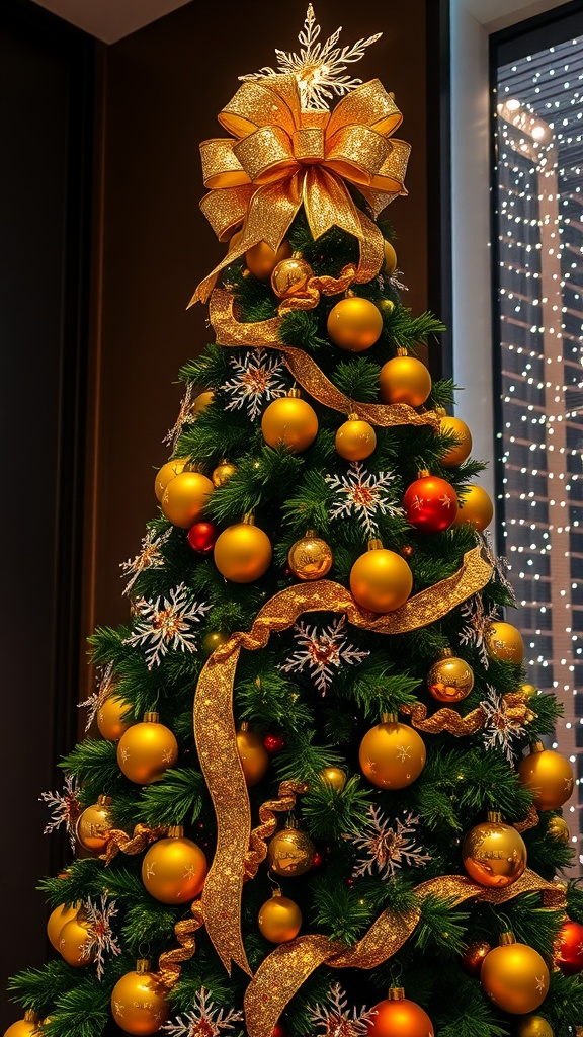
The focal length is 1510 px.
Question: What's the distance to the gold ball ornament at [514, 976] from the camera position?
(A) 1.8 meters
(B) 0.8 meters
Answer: A

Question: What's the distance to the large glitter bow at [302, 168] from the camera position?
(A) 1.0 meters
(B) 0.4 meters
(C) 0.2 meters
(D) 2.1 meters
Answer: D

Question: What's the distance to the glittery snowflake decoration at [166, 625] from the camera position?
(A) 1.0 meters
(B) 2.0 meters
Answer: B

